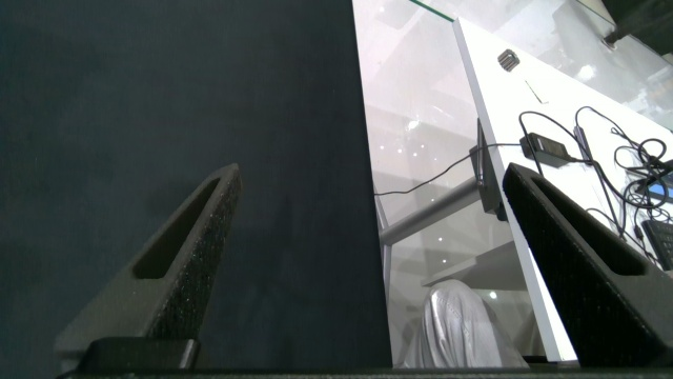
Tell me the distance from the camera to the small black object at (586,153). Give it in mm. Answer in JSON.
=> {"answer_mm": 855}
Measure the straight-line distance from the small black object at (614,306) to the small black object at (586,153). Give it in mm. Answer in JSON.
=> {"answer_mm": 970}
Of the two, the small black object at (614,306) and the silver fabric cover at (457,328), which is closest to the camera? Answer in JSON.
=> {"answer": "small black object"}
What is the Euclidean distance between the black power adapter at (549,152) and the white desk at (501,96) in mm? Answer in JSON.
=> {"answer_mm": 170}
